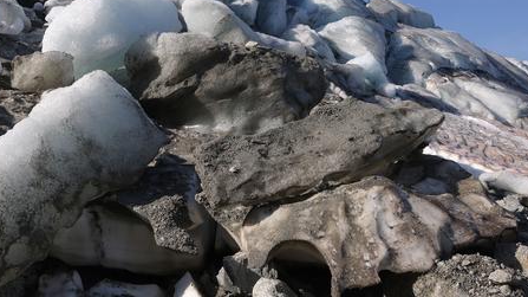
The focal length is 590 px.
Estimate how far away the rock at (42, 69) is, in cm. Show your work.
Opposite edges: (10, 73), (74, 70)
Actual size ≈ 35.4 cm
Size in the image = √((74 - 10)² + (73 - 70)²) = 64 px
Depth = focal length × actual size / size in the image = 590 × 35.4 / 64 = 326.3 cm
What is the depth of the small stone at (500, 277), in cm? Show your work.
Opposite edges: (489, 274), (513, 279)
Actual size ≈ 7.3 cm
Size in the image = √((513 - 489)² + (279 - 274)²) = 25 px
Depth = focal length × actual size / size in the image = 590 × 7.3 / 25 = 172.3 cm
